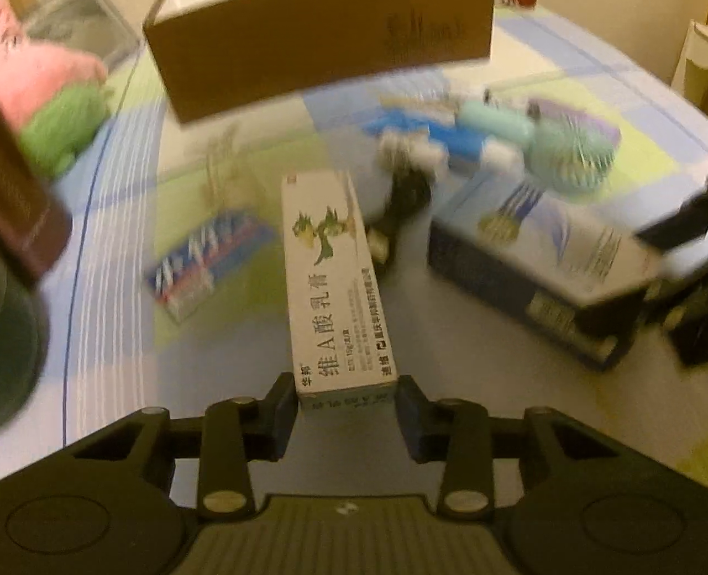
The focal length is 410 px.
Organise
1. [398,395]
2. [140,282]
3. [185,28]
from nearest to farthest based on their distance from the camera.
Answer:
[398,395] → [140,282] → [185,28]

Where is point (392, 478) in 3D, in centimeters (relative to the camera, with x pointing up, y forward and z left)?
(-8.7, 17.3, -1.8)

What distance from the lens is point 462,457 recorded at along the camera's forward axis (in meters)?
0.076

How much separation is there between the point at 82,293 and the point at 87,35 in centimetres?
47.5

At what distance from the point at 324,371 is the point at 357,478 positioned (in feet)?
0.227

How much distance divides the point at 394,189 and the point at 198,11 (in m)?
0.230

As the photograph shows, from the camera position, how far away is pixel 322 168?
309 mm

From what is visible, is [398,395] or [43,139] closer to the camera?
[398,395]

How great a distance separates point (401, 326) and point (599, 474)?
0.528 feet

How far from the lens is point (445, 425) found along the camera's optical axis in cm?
10.3

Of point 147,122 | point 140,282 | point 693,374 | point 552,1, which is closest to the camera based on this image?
point 693,374

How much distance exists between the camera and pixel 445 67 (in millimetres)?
389

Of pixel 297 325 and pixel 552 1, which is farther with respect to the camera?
pixel 552 1

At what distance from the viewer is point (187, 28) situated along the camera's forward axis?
28.3cm

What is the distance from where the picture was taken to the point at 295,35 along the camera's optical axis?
32.1 centimetres

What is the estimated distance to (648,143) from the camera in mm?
301

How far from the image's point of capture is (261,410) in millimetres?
110

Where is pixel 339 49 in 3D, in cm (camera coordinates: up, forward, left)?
(22.6, 34.6, 1.3)

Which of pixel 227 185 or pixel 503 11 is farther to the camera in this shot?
pixel 503 11

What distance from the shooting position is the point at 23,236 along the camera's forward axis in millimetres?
240

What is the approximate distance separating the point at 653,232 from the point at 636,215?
0.093m

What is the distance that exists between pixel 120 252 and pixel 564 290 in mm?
295

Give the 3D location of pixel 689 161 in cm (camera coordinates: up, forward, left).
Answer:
(12.1, 28.5, -32.3)
